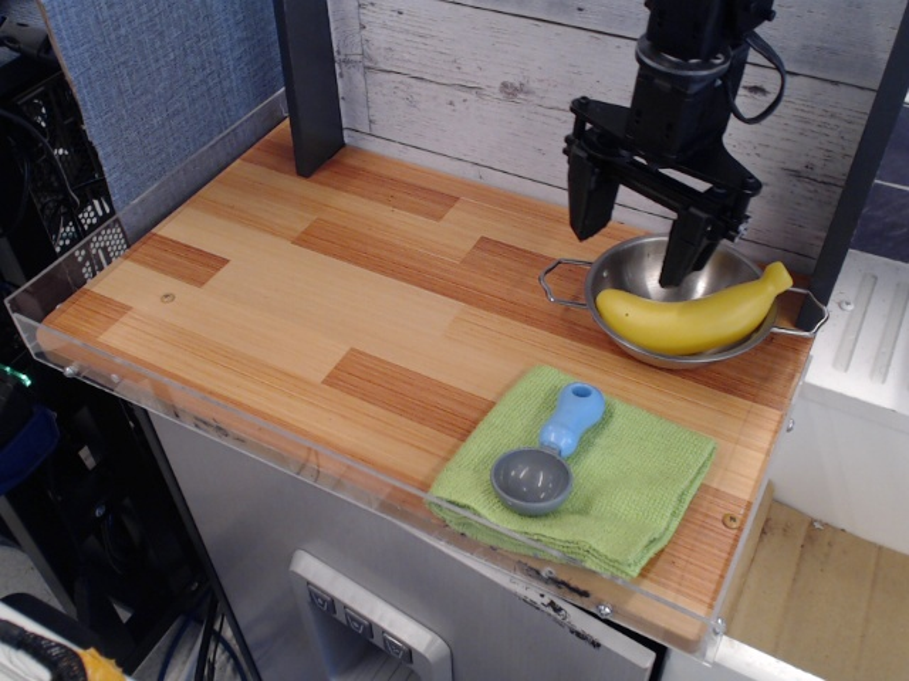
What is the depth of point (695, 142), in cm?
39.4
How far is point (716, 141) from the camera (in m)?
0.402
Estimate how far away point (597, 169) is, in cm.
42.2
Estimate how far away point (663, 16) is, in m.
0.355
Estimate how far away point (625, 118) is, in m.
0.413
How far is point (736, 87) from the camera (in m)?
0.395
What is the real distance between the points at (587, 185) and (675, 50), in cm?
8.5
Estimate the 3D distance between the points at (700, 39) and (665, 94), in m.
0.030
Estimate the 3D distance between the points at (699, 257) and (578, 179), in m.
0.071
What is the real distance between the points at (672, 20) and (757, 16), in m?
0.036
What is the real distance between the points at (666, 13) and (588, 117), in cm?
7.1
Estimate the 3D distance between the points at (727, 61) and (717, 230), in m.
0.075
